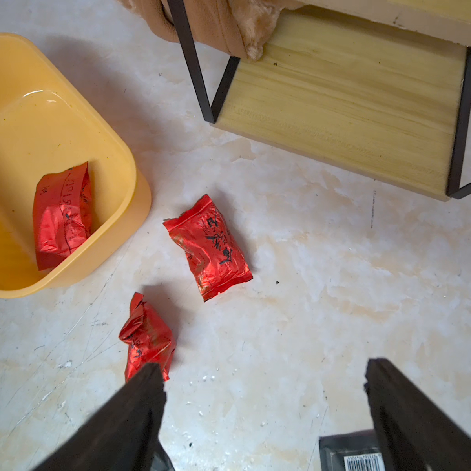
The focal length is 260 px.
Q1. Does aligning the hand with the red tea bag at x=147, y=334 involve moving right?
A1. no

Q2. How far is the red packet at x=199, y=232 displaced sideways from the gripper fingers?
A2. left 6.6 centimetres

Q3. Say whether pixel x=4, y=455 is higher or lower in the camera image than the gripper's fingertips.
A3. lower

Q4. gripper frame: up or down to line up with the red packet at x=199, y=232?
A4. down

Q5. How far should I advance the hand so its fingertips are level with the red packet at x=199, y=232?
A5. 17.9 centimetres

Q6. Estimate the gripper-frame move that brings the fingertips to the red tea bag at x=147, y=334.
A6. left 10.3 centimetres, then down 9.2 centimetres, then forward 10.8 centimetres

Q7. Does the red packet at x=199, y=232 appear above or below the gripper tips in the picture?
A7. above

